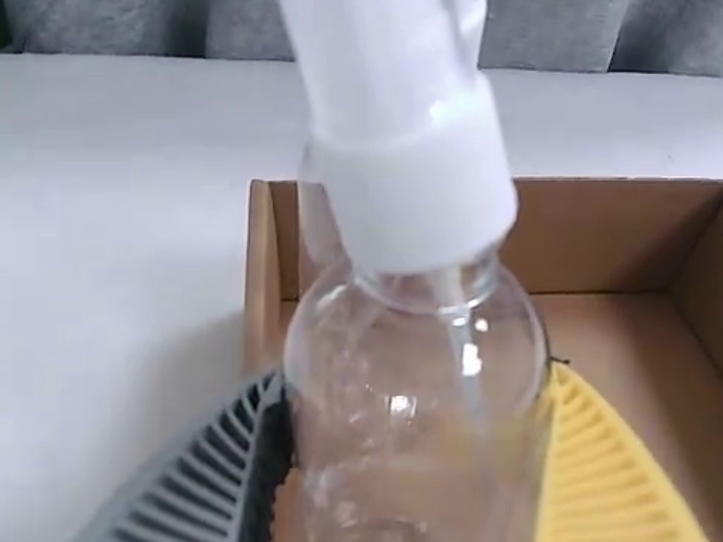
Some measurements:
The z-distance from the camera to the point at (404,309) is 9.8 centimetres.
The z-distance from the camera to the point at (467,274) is 9.6 centimetres.
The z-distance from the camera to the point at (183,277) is 27.8 centimetres.
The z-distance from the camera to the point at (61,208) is 30.0 centimetres.
